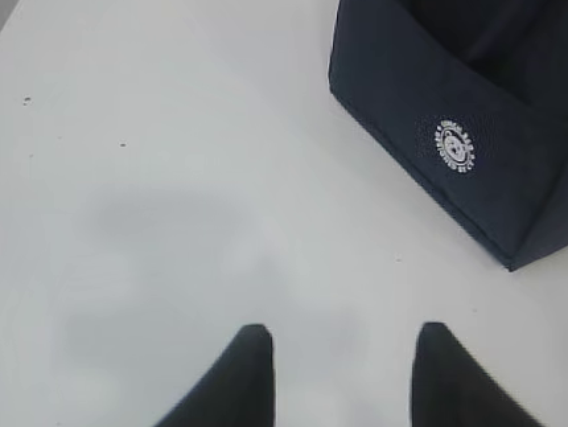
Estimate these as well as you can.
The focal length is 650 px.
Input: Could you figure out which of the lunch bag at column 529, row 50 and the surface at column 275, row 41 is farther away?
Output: Probably the surface at column 275, row 41.
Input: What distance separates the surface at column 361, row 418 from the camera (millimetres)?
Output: The surface at column 361, row 418 sits about 349 mm away.
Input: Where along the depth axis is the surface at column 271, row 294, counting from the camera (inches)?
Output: It's 15.6 in away.
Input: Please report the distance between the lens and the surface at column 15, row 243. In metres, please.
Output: Maybe 0.429 m.
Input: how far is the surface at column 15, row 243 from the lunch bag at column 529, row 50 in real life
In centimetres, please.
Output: Looks like 32.8 cm.
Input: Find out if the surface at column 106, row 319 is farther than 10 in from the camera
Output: Yep.
